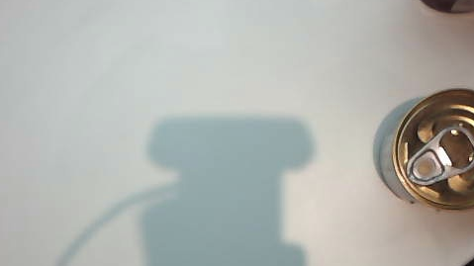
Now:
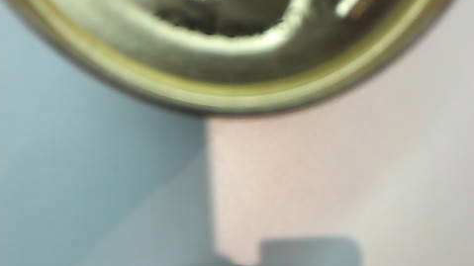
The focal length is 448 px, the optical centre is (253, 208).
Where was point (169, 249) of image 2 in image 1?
[414, 85]
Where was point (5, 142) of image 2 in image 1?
[349, 19]
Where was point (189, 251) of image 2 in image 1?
[424, 88]
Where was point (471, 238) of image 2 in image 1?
out of view
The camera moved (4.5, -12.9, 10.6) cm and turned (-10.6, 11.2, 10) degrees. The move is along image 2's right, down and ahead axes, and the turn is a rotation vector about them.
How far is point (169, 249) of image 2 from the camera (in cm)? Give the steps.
Same point in image 1: (414, 85)
Lens distortion: small
Without the rotation = (414, 85) rotated by (10.6, -11.2, -10) degrees = (298, -22)
Disparity in y = -22 - 249 = -271 px
Pixels from centre = -22 - 208 = -230 px
Depth = (focal length · move down - pixels from centre · move ahead) / disparity = (448 · (-12.9) - (-230) · 10.6) / (-271) = (-5779.2 - (-2438)) / (-271) = -3341.2 / (-271) = 12.3 cm
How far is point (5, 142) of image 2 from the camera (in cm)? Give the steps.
Same point in image 1: (349, 19)
Lens distortion: small
Without the rotation = (349, 19) rotated by (10.6, -11.2, -10) degrees = (221, -92)
Disparity in y = -92 - 142 = -234 px
Pixels from centre = -92 - 208 = -300 px
Depth = (focal length · move down - pixels from centre · move ahead) / disparity = (448 · (-12.9) - (-300) · 10.6) / (-234) = (-5779.2 - (-3180)) / (-234) = -2599.2 / (-234) = 11.1 cm
